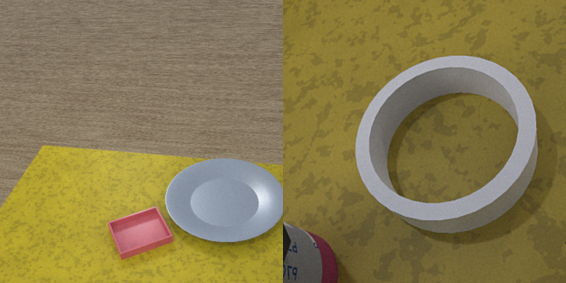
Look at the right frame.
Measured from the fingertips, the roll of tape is 3.9 inches away.
